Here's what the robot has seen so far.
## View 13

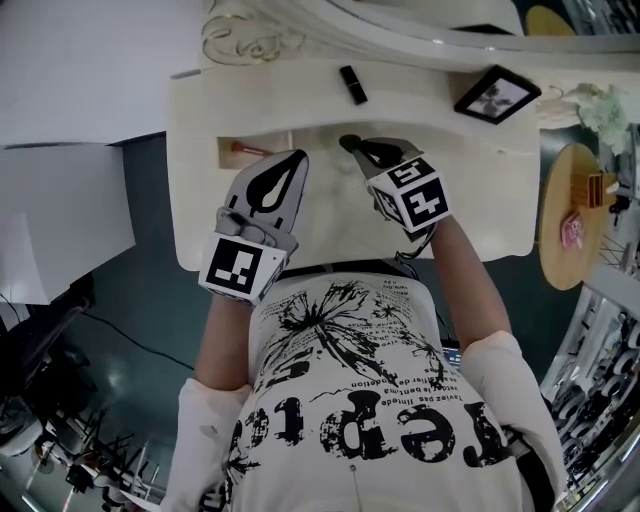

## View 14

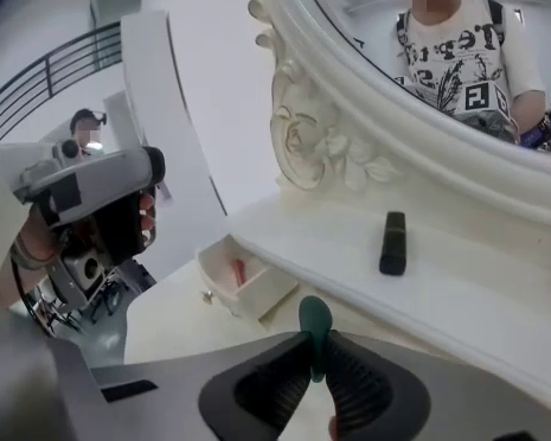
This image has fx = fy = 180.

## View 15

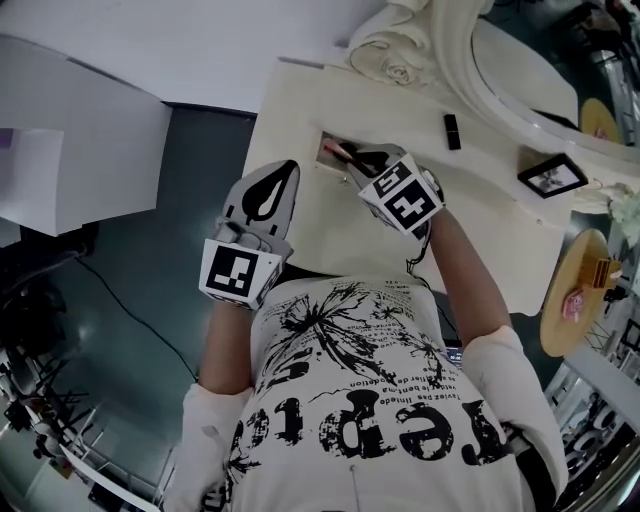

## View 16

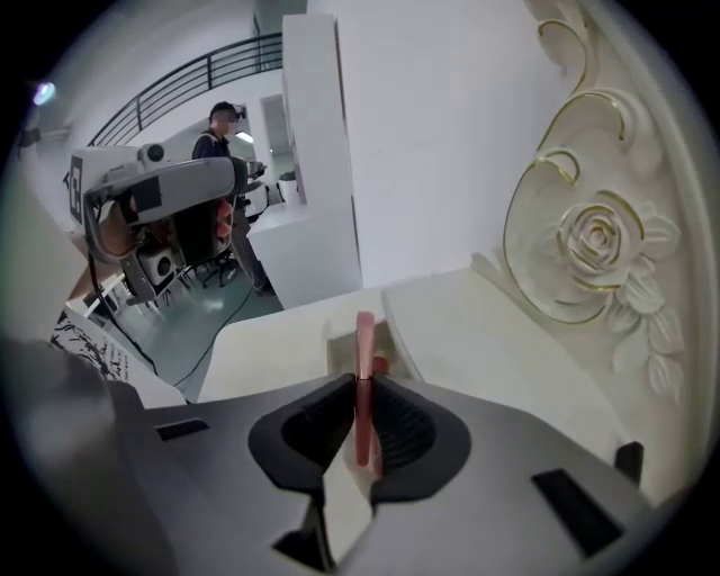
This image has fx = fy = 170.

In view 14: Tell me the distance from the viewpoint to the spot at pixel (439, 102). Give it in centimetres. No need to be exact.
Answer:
around 10 cm
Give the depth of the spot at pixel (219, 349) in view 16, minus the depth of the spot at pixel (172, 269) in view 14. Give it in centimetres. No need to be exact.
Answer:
-85 cm
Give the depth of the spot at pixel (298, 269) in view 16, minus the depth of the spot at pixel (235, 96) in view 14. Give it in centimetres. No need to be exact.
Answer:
57 cm
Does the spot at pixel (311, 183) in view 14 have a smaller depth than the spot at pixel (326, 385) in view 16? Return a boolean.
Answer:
false
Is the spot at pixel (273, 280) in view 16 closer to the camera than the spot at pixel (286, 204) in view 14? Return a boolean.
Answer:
false
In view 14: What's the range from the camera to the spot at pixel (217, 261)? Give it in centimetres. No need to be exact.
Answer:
around 31 cm
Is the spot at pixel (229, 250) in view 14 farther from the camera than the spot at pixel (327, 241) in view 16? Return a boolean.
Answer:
false
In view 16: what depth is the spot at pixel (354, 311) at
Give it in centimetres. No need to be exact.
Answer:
around 29 cm
